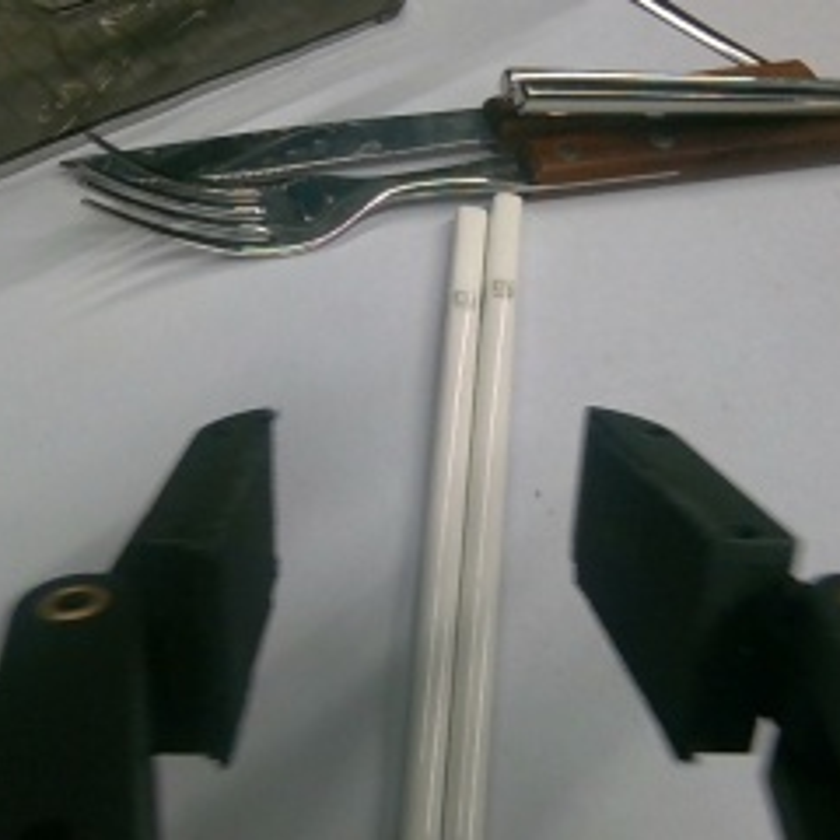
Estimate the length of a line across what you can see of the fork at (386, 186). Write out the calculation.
True size ≈ 19.9 cm
Edges: (87, 203), (839, 162)
Apparent size = √((839 - 87)² + (203 - 162)²) = 753 px
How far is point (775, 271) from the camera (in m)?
0.186
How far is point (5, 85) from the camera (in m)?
0.166
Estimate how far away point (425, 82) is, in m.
0.214
